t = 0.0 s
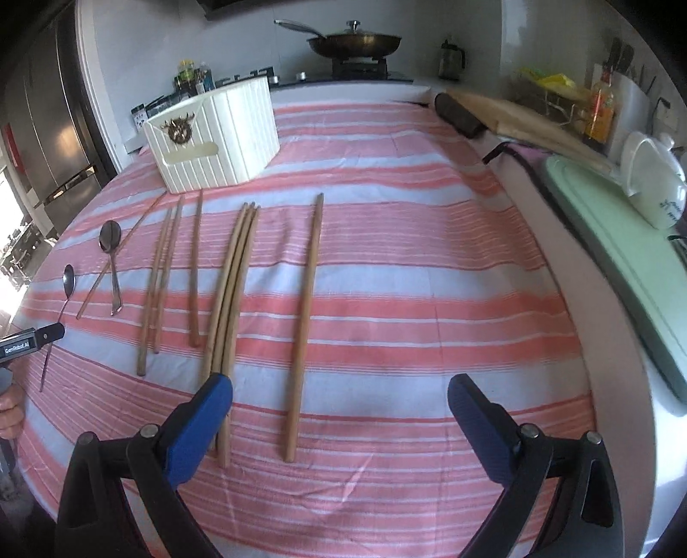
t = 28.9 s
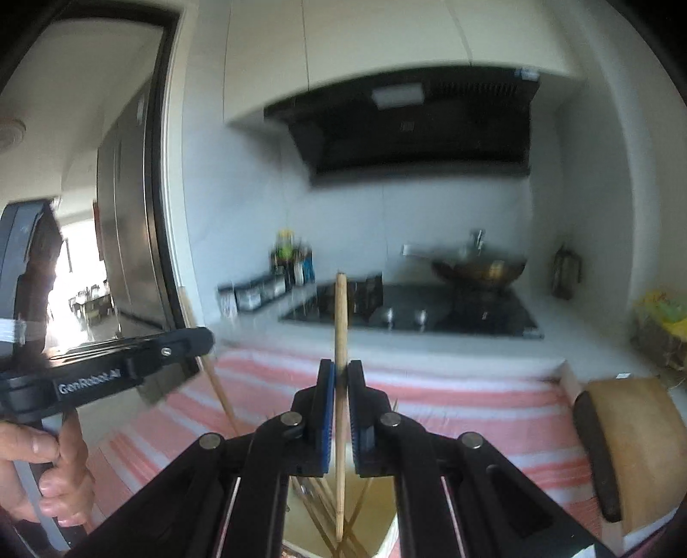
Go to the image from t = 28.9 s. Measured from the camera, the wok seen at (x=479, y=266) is 61.1 centimetres away.
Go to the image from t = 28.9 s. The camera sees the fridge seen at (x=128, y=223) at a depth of 82.4 centimetres.
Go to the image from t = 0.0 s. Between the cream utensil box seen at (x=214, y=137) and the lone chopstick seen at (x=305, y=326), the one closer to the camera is the lone chopstick.
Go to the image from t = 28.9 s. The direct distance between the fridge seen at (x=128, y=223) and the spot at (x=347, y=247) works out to 99.3 centimetres.
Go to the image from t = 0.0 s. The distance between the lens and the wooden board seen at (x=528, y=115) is 29.5 centimetres.
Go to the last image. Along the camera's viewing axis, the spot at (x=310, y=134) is 86.2 centimetres out.
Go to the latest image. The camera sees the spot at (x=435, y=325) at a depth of 66.4 centimetres.
